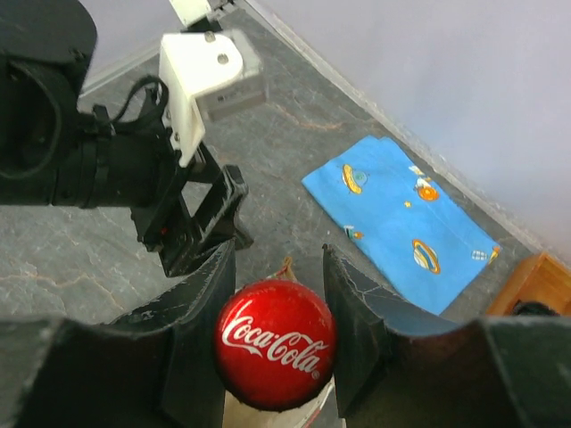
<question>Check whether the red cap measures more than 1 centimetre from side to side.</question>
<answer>yes</answer>
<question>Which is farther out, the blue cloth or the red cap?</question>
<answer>blue cloth</answer>
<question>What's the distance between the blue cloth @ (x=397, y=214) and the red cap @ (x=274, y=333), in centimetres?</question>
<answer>49.7</answer>
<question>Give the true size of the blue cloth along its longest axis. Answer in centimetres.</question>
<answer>28.1</answer>
